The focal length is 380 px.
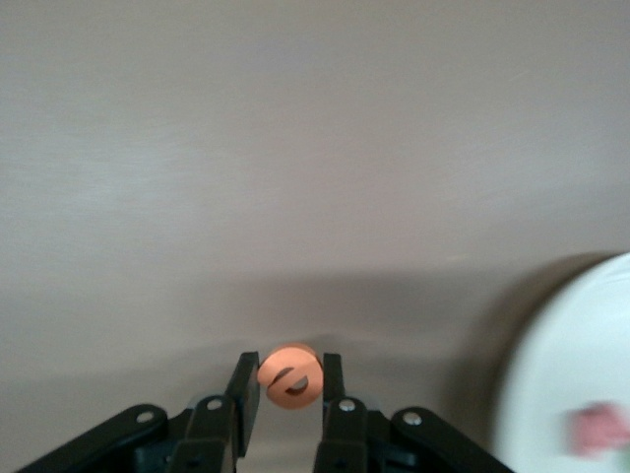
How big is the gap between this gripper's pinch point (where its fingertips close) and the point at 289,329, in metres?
0.04

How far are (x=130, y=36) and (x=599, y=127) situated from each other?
263 mm

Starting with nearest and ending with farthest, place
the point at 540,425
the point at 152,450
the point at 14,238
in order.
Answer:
the point at 152,450, the point at 14,238, the point at 540,425

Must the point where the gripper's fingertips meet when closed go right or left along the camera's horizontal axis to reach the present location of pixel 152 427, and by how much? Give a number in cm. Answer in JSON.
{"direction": "left", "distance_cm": 3.6}

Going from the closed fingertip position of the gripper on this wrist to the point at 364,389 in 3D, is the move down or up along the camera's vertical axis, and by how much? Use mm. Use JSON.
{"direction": "down", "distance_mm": 22}

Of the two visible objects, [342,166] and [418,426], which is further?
[342,166]

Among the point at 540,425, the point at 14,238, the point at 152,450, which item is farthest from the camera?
the point at 540,425

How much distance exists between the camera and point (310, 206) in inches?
7.92

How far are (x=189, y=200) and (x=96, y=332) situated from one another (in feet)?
0.26

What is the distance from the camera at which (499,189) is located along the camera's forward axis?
8.35 inches

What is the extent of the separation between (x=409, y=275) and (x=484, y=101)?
4.16 inches

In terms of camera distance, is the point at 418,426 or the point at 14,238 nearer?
the point at 418,426

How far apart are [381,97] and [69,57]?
0.16m

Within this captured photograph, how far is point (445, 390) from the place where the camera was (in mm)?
208

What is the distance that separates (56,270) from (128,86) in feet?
0.33

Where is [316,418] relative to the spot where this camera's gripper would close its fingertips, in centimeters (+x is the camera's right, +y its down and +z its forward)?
(1.0, 3.6, 3.8)

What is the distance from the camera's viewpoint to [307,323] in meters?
0.20

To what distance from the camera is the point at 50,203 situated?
0.19 metres

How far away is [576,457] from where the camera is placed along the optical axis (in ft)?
0.69

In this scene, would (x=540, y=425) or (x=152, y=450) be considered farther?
(x=540, y=425)

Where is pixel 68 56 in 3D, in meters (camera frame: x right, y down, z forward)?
(-0.124, -0.091, 0.188)

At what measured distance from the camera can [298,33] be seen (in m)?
0.20

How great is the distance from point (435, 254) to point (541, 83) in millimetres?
117

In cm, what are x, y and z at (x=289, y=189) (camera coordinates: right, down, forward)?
(-1.4, -2.5, 20.0)

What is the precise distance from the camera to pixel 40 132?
187 mm

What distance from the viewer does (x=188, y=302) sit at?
0.637 ft

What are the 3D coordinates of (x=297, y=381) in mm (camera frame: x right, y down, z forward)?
(-8, 56, 149)
